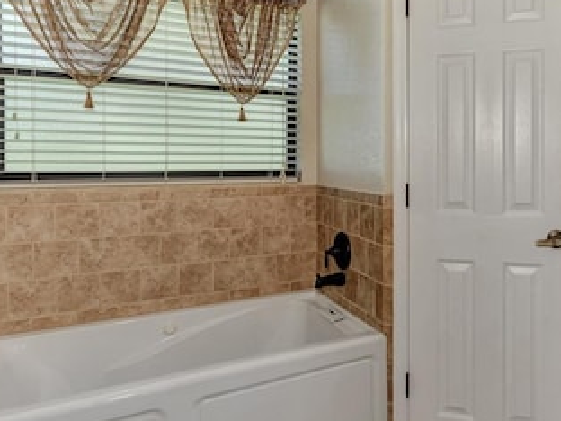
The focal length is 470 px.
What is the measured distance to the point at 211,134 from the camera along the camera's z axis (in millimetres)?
2618

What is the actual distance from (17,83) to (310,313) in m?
1.73

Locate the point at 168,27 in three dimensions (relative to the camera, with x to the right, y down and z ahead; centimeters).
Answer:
(-54, -92, 247)

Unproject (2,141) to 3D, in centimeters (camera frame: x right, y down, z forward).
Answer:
(-117, -32, 237)

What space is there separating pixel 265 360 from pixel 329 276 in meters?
0.67

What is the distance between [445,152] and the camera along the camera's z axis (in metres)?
1.84

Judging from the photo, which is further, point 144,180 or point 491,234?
point 144,180

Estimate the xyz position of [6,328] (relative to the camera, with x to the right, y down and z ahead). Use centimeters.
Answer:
(-112, 48, 242)

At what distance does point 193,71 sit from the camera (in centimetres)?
254

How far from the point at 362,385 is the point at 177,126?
5.06ft

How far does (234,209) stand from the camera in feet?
8.67

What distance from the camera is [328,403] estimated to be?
2014 millimetres

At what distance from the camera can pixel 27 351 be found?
7.80ft

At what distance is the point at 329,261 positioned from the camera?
2.58 m

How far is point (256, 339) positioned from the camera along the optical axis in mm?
2631

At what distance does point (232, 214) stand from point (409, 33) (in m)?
1.33

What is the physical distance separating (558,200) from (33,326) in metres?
2.31

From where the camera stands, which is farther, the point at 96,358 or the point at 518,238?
the point at 96,358

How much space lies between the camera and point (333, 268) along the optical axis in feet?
8.46

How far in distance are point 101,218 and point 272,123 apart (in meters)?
0.95
